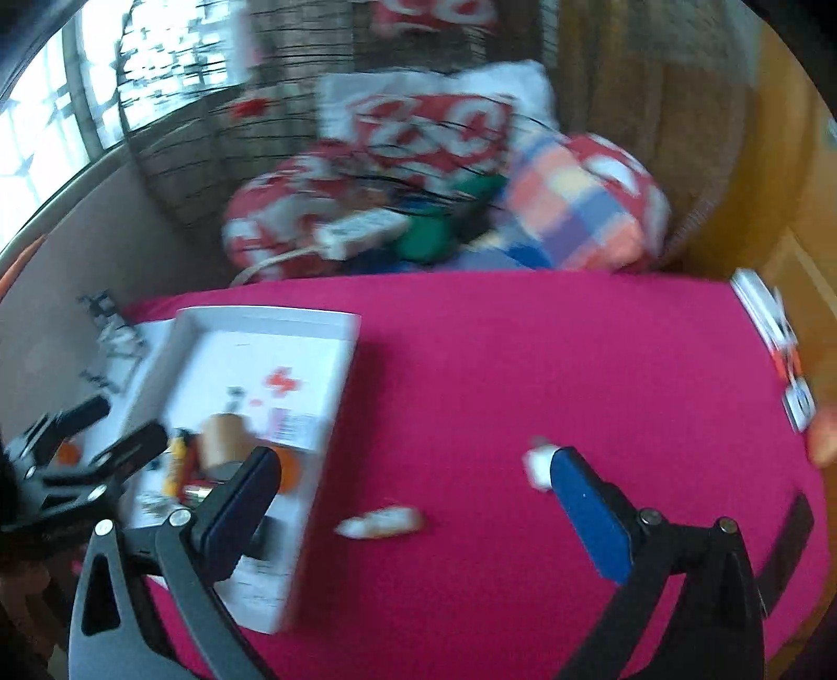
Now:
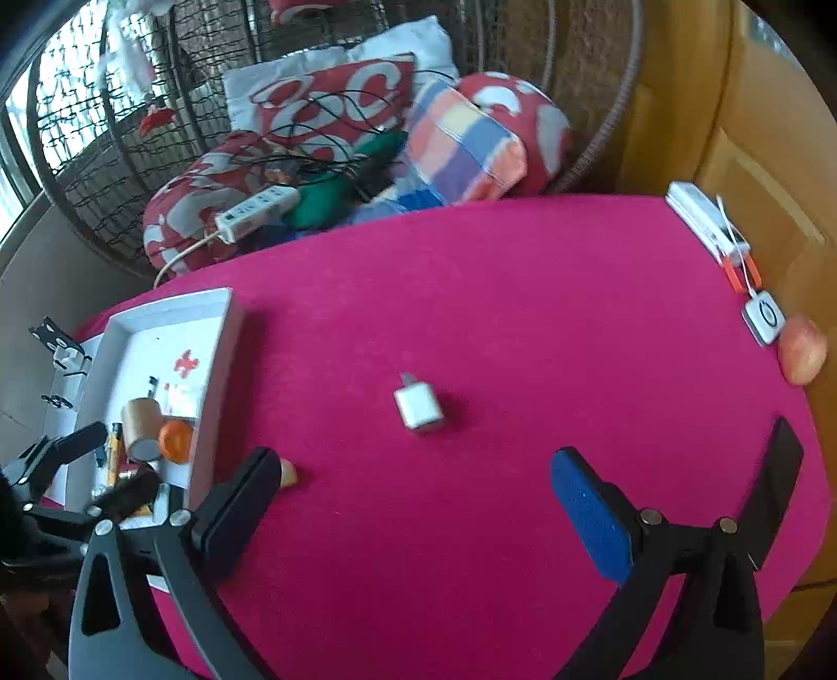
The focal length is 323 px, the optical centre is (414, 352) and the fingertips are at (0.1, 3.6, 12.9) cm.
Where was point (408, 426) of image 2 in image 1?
[535, 485]
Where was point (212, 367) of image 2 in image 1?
[327, 397]
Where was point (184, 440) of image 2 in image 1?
[292, 472]
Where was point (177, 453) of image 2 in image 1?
[279, 484]
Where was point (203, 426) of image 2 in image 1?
[318, 461]
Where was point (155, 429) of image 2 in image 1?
[245, 451]
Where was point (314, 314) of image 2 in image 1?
[439, 358]
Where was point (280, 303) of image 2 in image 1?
[399, 338]
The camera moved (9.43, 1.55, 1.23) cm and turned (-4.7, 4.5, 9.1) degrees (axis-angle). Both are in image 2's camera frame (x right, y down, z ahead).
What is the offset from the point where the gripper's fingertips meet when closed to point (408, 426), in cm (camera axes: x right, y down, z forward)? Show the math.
In image 1: (535, 485)
Lens distortion: too large to triangulate
Depth by eye ≈ 21.0 cm
Right of the camera = (x - centre x) × depth / focal length = (408 - 414) × 21.0 / 323 = -0.4 cm
Down from the camera = (y - centre y) × depth / focal length = (426 - 352) × 21.0 / 323 = 4.8 cm
Offset = (right, down, depth) - fingertips = (-0.4, 4.8, 21.0) - (0.1, 3.6, 12.9) = (-0.5, 1.2, 8.1) cm
Would the fingertips close on that exact spot? no
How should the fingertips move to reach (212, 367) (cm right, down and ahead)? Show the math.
In image 1: (327, 397)
Lens distortion: too large to triangulate
Depth by eye ≈ 24.5 cm
Right of the camera ≈ -17.9 cm
Down from the camera ≈ 1.4 cm
Offset = (right, down, depth) - fingertips = (-17.9, 1.4, 24.5) - (0.1, 3.6, 12.9) = (-18.0, -2.2, 11.6) cm
Would the fingertips close on that exact spot? no
